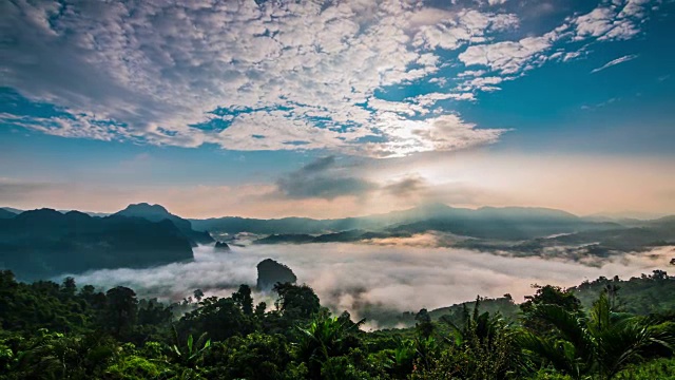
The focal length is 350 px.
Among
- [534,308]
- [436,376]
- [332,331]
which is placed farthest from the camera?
[332,331]

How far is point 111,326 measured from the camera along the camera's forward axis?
2005 inches

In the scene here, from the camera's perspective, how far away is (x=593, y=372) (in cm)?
470

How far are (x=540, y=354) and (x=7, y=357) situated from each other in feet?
59.0

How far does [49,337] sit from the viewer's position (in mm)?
16156

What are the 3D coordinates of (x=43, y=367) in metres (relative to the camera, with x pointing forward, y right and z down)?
(11.52, -9.67, 5.85)

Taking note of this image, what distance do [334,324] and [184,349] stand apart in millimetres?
9214

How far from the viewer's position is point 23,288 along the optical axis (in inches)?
2127

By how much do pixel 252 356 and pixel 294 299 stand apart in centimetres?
4364

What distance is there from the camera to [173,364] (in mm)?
15312

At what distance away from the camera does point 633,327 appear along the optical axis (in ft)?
13.6

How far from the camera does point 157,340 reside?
4175cm

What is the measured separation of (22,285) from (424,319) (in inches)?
2901

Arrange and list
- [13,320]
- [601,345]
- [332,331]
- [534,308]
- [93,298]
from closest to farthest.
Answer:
[601,345], [534,308], [332,331], [13,320], [93,298]

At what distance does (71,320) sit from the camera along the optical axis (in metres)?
51.6

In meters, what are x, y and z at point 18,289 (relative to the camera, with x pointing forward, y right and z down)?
(51.88, -47.30, 14.78)

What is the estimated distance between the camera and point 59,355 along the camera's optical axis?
480 inches

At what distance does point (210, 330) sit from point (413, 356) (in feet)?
129

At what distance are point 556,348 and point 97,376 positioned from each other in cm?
1429

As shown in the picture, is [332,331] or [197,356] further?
[197,356]

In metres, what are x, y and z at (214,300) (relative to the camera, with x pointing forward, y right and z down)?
(48.09, -16.89, 15.15)

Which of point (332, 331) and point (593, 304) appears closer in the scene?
point (593, 304)

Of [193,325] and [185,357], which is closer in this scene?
[185,357]
